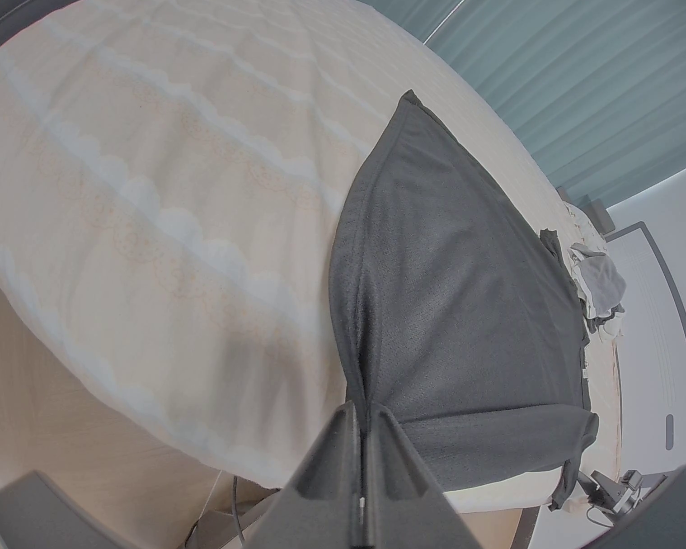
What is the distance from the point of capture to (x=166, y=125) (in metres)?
0.11

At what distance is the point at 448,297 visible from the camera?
16.0 cm

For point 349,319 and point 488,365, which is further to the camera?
point 488,365

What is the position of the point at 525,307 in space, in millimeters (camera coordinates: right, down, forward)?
(204, 35, 217)

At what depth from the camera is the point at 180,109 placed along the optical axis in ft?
0.39

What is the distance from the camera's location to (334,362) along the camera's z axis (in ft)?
0.38

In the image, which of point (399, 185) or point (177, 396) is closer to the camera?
point (177, 396)

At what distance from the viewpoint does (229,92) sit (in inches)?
5.68

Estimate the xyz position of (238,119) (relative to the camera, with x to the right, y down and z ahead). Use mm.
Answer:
(-73, -107, 139)

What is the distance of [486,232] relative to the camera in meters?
0.23

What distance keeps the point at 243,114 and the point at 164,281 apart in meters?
0.13

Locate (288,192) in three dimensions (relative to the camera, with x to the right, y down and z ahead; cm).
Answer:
(-3.3, -5.0, 13.8)

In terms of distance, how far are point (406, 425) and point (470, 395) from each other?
0.06m

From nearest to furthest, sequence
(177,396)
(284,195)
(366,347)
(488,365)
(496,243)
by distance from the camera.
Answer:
(177,396) → (366,347) → (284,195) → (488,365) → (496,243)

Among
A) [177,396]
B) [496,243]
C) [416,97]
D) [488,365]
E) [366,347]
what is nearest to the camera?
[177,396]

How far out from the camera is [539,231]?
0.40 m

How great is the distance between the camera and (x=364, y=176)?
16.9 centimetres

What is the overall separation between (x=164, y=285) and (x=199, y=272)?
17 mm

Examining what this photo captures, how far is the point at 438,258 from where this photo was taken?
0.17 meters

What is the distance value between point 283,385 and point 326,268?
2.57 inches

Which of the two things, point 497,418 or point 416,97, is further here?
point 416,97

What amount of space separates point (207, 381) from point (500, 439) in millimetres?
216

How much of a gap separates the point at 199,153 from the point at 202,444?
0.15 m
